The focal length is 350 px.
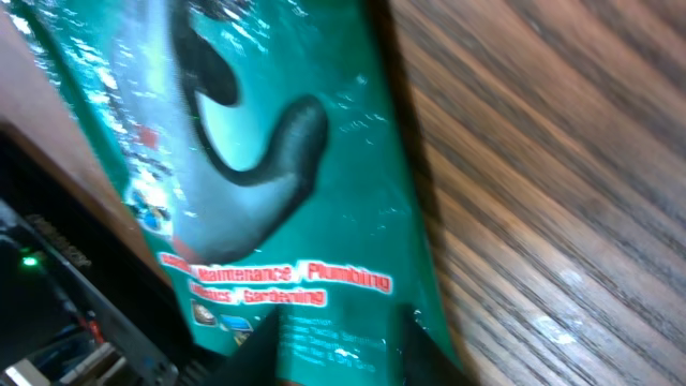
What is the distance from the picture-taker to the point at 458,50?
73mm

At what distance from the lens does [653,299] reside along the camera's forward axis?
0.255 feet

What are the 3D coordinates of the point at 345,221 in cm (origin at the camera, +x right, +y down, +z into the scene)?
(0.2, 0.8, 9.8)

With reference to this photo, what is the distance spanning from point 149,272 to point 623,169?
0.738ft

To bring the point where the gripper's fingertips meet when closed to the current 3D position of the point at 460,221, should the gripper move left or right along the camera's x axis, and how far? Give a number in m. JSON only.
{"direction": "right", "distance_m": 0.032}

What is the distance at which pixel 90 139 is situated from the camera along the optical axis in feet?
0.47

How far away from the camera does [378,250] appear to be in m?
0.10

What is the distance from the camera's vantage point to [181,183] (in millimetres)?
123

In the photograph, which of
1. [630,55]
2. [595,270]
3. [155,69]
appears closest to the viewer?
[630,55]

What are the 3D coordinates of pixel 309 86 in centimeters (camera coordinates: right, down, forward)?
(-0.7, -2.5, 8.2)

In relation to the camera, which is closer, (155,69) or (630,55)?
(630,55)

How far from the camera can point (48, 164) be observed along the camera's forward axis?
0.21 meters

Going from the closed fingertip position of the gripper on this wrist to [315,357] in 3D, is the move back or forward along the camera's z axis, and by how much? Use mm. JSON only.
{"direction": "forward", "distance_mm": 35}

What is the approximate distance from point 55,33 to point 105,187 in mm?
85

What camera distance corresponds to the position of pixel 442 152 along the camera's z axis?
0.09 meters

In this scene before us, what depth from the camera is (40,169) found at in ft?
0.71

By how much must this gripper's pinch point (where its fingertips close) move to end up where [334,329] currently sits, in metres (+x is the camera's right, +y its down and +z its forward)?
(-0.001, 0.013, 0.025)

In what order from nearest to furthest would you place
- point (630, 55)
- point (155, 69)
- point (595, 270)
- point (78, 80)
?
point (630, 55) < point (595, 270) < point (155, 69) < point (78, 80)

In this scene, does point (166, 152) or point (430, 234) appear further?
point (166, 152)

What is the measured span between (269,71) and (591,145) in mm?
72

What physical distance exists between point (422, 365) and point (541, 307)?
4.5 cm

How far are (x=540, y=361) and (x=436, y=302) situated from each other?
35mm

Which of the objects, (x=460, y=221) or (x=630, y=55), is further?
(x=460, y=221)

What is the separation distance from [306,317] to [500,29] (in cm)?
10.5

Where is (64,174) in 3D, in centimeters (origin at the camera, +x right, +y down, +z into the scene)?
(-16.2, -1.0, 20.3)

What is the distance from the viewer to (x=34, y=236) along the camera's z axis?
188 mm

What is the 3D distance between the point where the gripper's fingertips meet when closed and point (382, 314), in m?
0.02
